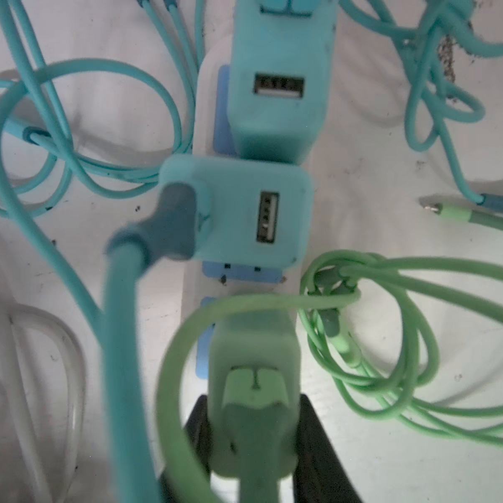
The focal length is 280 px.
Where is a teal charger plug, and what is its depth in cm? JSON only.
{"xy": [280, 76], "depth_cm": 6.9}
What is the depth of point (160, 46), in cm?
12.8
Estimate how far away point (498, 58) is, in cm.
12.9
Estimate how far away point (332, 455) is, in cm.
6.7
